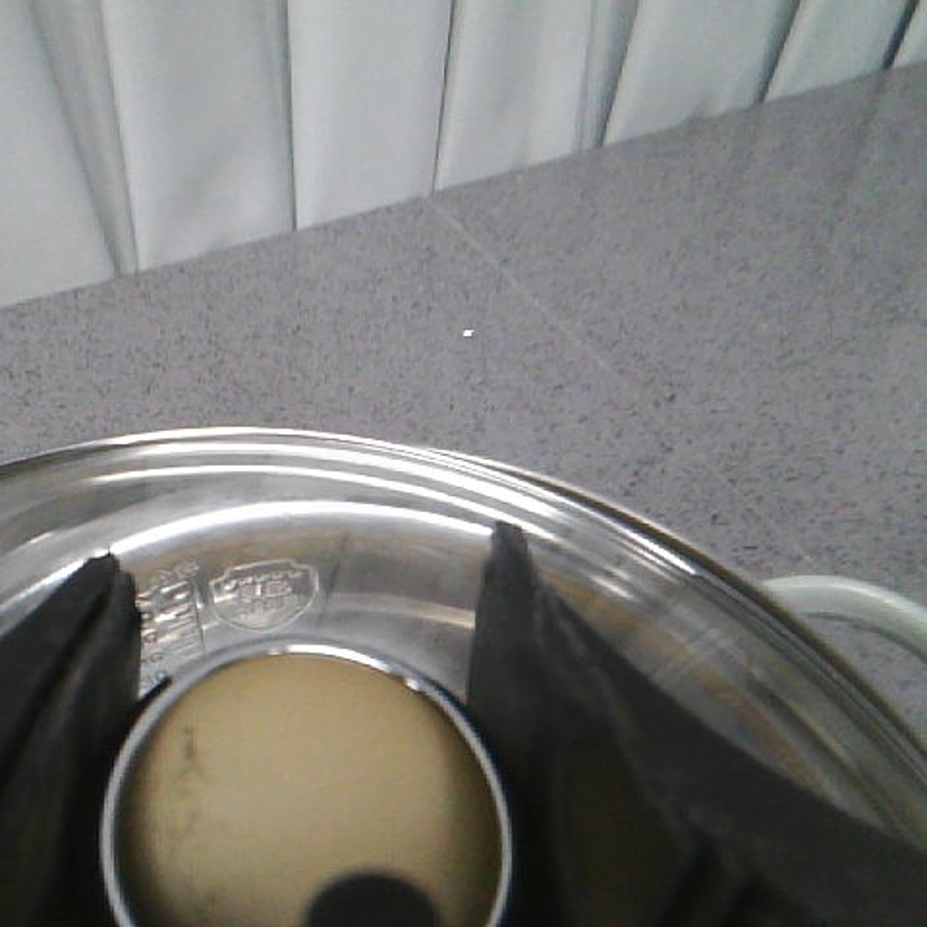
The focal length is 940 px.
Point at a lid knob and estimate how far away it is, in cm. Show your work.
Position in the image: (309, 814)
Edge pixels: (109, 784), (503, 784)
Size in the image = 503 - 109 = 394 px
Actual size ≈ 4.0 cm
Distance from the camera = focal length * actual size / size in the image = 940 * 4.0 / 394 = 9.5 cm
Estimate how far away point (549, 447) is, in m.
0.420
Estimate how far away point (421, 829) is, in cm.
9.3
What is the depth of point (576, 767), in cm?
8.9
